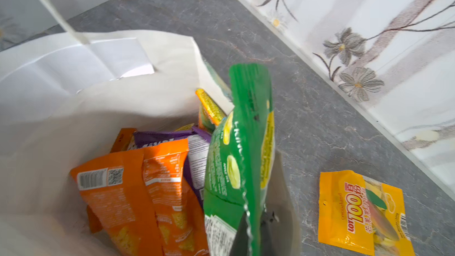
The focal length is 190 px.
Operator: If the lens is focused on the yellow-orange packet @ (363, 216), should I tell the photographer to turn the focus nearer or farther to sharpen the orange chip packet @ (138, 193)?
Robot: Nearer
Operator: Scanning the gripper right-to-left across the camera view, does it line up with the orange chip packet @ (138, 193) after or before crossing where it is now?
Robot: After
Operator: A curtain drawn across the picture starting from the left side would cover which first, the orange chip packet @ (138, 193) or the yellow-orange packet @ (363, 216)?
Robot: The orange chip packet
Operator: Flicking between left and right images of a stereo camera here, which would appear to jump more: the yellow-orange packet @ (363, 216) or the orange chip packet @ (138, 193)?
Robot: The orange chip packet
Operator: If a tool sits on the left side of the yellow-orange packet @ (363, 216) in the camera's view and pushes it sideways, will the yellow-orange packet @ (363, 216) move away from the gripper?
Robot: Yes
